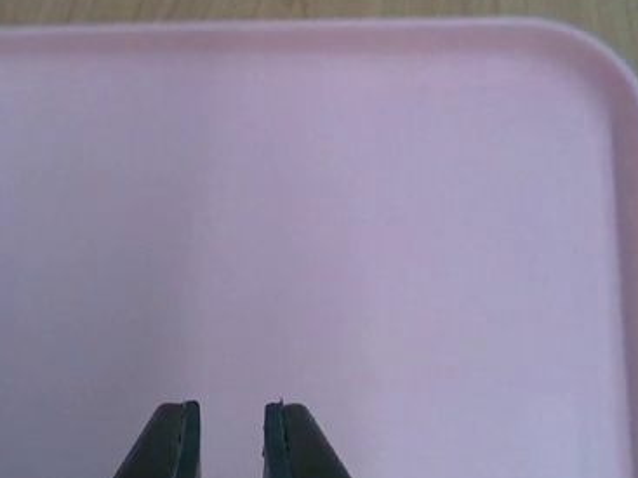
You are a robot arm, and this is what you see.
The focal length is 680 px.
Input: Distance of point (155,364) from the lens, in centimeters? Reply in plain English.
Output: The range from the camera to point (155,364) is 19.1 cm.
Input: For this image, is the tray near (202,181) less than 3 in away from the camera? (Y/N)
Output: N
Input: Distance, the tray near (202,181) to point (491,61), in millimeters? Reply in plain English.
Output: The real-world distance between the tray near (202,181) and point (491,61) is approximately 96 mm.
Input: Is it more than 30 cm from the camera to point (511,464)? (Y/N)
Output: N
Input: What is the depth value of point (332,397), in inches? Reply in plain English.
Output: From the viewpoint of this photo, point (332,397) is 7.2 in away.
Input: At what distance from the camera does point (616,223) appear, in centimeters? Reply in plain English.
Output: The distance from the camera to point (616,223) is 19.1 cm.
